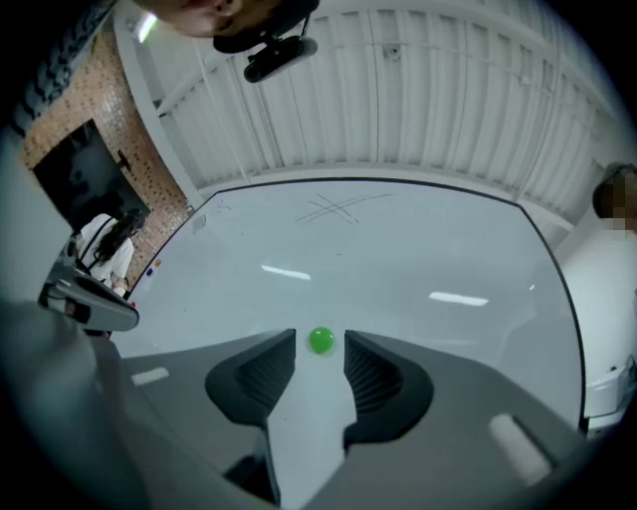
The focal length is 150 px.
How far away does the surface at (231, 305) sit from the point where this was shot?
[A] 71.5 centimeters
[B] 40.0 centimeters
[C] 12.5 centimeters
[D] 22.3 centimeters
D
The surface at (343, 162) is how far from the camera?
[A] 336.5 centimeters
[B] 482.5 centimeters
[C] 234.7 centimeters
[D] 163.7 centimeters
D
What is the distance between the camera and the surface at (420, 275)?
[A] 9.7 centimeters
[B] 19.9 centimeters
B
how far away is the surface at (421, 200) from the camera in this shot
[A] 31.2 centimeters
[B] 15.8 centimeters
A
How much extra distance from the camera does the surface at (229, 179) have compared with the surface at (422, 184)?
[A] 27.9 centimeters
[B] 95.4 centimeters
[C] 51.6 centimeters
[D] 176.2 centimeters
D
